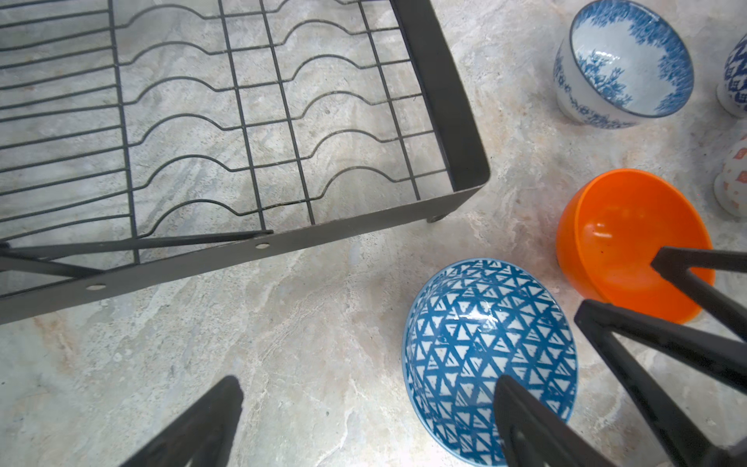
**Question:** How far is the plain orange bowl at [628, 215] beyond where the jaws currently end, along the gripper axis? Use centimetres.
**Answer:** About 15.0 centimetres

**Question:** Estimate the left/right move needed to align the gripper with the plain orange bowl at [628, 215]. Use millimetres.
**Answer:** Right 232 millimetres

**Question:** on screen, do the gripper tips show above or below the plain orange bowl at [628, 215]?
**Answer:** Below

